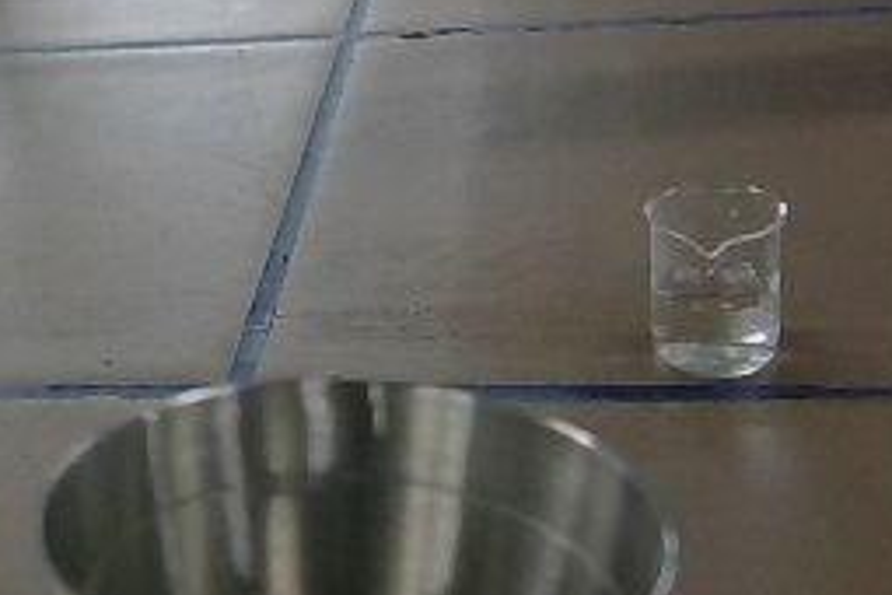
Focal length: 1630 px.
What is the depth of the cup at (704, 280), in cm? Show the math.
Real span ≈ 4.5 cm
Opposite edges: (652, 280), (781, 280)
Apparent span = 781 − 652 = 129 px
Depth = focal length × real span / apparent span = 1630 × 4.5 / 129 = 56.9 cm
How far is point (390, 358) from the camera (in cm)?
61.2
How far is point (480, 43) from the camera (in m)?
0.888
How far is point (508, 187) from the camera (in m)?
0.732
